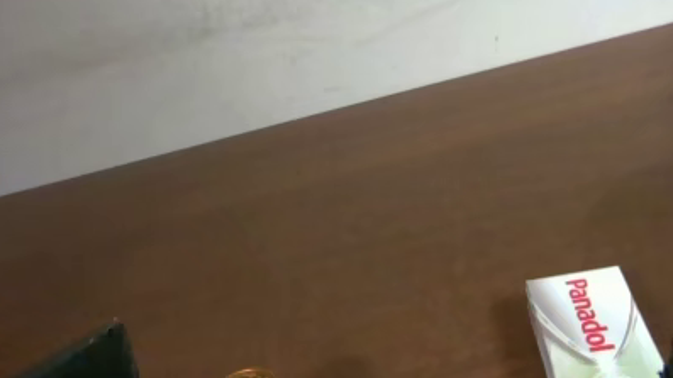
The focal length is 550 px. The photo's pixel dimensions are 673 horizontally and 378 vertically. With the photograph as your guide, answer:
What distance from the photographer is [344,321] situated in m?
0.354

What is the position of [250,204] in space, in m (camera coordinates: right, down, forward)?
(-0.076, 0.013, 0.514)

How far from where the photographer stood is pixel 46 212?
633mm

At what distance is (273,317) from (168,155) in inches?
13.84

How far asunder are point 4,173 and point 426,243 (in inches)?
21.94

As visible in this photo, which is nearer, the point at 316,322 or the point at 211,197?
the point at 316,322

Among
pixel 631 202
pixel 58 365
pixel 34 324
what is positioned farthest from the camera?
pixel 34 324

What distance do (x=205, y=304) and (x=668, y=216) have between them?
32.3 centimetres

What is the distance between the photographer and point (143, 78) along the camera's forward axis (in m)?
0.636

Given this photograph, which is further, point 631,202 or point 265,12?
point 265,12

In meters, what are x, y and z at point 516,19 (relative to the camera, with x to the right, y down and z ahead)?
(0.199, -0.188, 0.580)

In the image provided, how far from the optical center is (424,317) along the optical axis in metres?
0.333

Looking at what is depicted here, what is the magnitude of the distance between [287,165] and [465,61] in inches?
9.22

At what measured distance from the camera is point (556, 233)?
35.6 centimetres

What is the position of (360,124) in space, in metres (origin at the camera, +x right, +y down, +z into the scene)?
(0.027, -0.069, 0.588)

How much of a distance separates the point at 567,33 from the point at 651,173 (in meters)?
0.269

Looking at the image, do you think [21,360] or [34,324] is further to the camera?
[34,324]

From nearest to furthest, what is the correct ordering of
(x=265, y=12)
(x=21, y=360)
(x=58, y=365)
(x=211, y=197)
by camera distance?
1. (x=58, y=365)
2. (x=21, y=360)
3. (x=211, y=197)
4. (x=265, y=12)

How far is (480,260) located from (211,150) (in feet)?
1.259

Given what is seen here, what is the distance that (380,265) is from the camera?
1.268ft

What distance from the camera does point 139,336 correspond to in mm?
405

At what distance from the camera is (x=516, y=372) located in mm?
282

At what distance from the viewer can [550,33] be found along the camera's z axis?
0.587 meters
